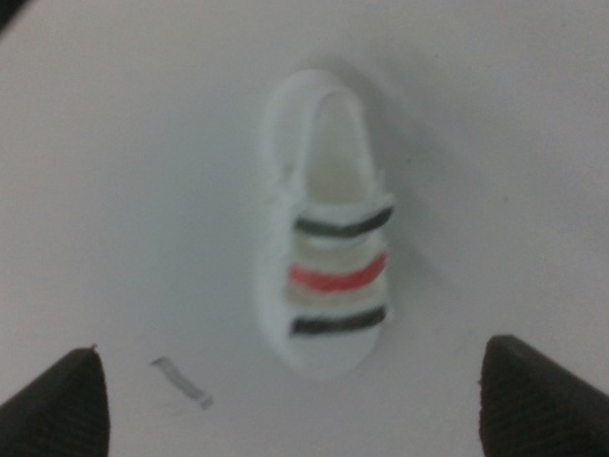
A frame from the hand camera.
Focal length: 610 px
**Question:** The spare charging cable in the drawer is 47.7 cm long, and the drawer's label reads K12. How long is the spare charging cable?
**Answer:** 47.7 cm

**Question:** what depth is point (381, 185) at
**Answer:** 0.283 m.

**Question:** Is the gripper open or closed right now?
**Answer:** The gripper is open.

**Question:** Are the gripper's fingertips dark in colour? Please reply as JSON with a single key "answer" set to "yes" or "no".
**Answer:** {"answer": "yes"}

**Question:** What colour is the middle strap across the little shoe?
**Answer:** The middle strap is red.

